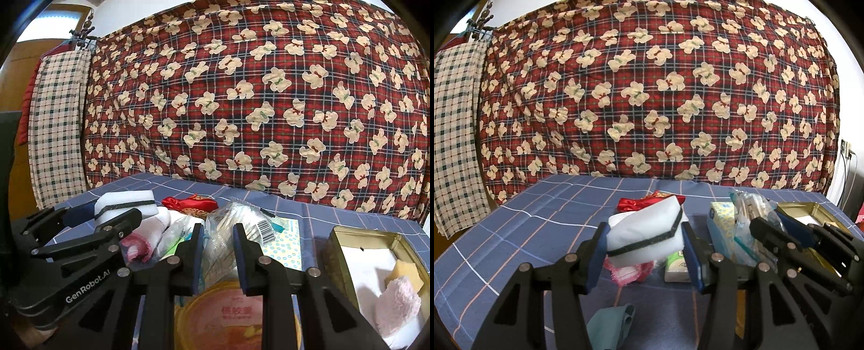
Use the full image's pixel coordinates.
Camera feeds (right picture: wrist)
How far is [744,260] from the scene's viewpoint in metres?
0.11

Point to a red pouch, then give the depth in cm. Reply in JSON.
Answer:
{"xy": [641, 202], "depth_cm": 28.0}

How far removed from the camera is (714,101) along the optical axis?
1.269 ft

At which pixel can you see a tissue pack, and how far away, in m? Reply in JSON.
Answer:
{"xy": [721, 223], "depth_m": 0.216}

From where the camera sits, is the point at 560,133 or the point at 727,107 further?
the point at 560,133

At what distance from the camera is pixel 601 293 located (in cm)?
15.7

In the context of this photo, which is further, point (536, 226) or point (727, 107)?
point (727, 107)

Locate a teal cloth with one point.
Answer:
[611,326]

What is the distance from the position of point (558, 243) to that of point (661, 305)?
182mm

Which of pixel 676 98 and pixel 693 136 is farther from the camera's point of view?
pixel 693 136

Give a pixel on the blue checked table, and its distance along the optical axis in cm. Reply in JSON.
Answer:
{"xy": [541, 210], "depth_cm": 31.3}

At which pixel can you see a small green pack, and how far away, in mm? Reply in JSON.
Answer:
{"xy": [676, 266], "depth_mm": 173}

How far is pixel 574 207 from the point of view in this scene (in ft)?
1.11

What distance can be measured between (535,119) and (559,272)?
0.59 metres

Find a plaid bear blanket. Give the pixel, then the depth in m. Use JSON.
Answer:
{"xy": [649, 94], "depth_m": 0.394}

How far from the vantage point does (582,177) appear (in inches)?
20.35

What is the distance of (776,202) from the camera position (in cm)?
38.3

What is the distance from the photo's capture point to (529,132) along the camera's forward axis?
1.652 feet

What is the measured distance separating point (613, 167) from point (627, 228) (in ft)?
1.38

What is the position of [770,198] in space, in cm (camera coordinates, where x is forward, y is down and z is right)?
(40.0, 4.6, 39.4)

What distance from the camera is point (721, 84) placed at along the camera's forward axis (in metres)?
0.36

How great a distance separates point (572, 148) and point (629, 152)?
193 mm

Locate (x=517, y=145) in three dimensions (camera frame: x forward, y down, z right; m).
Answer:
(0.523, -0.160, -0.529)
